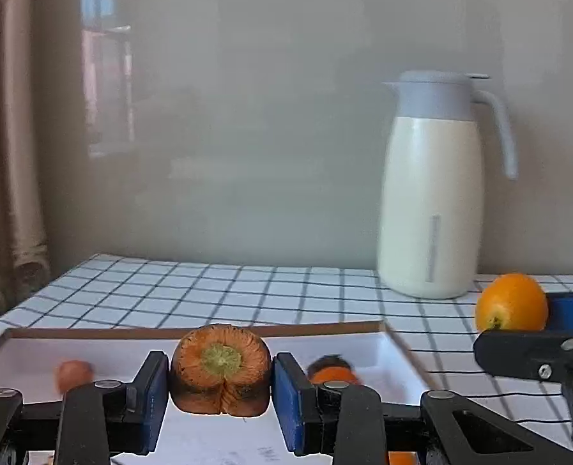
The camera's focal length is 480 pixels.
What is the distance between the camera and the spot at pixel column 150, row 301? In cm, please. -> 56.2
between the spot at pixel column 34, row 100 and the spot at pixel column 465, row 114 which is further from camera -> spot at pixel column 34, row 100
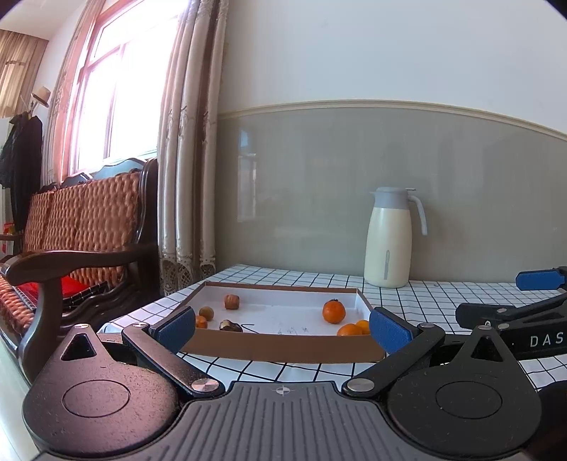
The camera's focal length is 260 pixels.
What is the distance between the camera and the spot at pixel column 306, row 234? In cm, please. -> 87.3
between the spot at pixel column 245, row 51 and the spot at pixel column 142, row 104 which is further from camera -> spot at pixel column 142, row 104
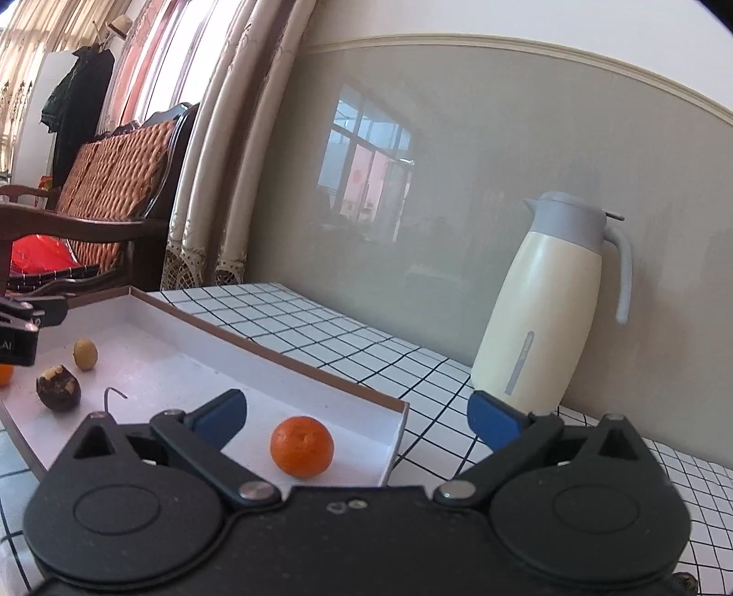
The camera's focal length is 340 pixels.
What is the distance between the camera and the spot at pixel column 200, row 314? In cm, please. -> 44.4
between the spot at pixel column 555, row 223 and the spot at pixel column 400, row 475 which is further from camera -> spot at pixel column 555, row 223
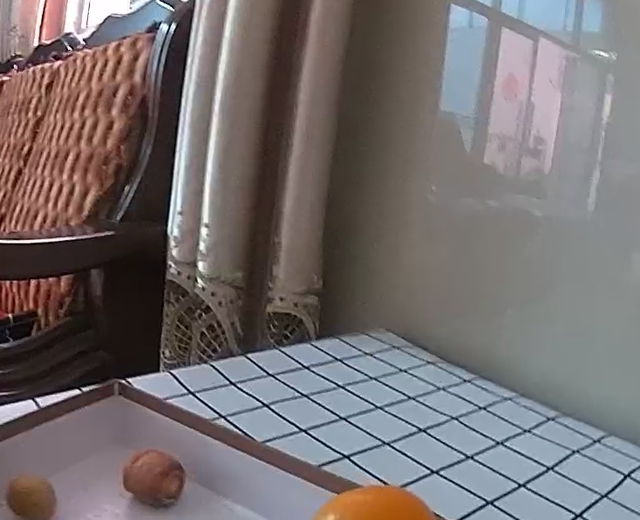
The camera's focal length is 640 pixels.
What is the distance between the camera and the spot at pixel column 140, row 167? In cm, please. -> 87.1
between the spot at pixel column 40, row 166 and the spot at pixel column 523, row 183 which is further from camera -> spot at pixel column 40, row 166
